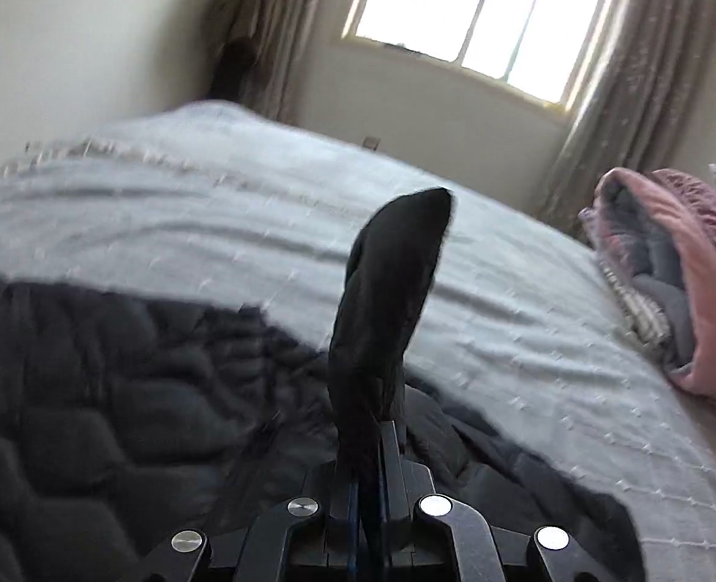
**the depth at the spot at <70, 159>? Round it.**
Roughly 62 cm.

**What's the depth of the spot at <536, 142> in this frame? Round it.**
Roughly 204 cm.

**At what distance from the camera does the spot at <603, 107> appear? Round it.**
Roughly 169 cm.

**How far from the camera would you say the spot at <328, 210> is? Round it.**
Roughly 68 cm.

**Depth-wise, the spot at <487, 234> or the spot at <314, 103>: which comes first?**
The spot at <487, 234>.

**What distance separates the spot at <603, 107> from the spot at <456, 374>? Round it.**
Roughly 220 cm.

